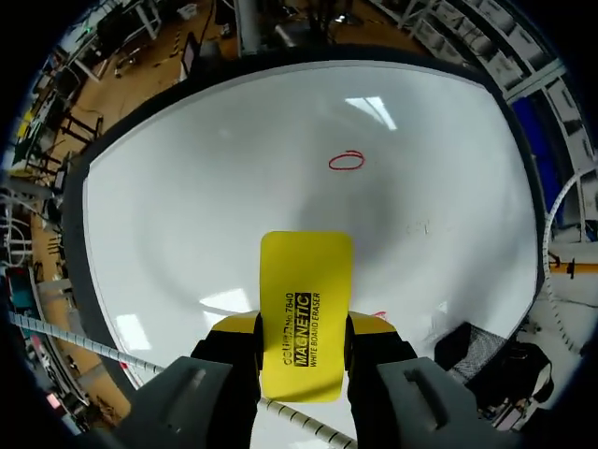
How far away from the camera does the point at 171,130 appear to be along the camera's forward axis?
0.175 m

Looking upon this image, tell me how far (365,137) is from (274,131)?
0.321 feet

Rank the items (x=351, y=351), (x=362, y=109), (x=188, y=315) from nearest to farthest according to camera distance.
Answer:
1. (x=351, y=351)
2. (x=188, y=315)
3. (x=362, y=109)

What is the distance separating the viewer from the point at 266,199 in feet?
0.591

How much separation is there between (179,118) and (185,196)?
0.106m

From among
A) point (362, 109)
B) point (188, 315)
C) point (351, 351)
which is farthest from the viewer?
point (362, 109)

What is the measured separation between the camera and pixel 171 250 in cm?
17.0

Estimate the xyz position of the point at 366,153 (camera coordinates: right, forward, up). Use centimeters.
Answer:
(6.6, 19.0, 7.9)

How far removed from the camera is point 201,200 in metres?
0.175

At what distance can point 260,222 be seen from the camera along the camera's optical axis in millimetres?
179

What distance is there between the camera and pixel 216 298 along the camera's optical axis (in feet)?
0.563

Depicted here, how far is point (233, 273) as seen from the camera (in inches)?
6.87

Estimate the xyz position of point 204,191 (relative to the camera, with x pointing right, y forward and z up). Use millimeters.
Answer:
(-99, 176, 37)

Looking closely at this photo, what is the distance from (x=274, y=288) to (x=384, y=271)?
0.134 metres

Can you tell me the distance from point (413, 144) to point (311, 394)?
0.850 ft

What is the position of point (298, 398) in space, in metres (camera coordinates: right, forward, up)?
(-0.003, 0.083, -0.098)

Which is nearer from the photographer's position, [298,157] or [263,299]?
[263,299]

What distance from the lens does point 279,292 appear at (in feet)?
0.303

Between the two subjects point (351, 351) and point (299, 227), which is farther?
point (299, 227)

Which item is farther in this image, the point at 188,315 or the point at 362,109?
the point at 362,109

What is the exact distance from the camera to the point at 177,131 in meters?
0.176

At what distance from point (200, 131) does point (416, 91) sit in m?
0.297

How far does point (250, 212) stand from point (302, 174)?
2.38 inches
